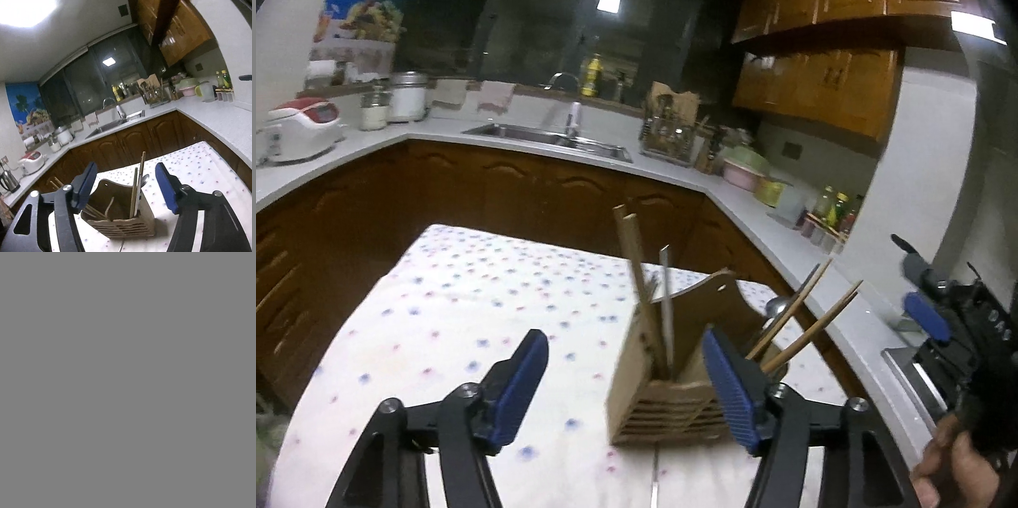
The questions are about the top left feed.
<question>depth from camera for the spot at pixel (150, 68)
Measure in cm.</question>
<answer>169.6 centimetres</answer>
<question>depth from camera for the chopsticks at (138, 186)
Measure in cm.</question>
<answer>16.9 centimetres</answer>
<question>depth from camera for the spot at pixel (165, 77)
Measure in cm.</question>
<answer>167.6 centimetres</answer>
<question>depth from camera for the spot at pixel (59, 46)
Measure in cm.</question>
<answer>133.9 centimetres</answer>
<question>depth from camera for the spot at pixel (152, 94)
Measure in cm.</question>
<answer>147.0 centimetres</answer>
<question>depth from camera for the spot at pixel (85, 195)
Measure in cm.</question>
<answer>7.9 centimetres</answer>
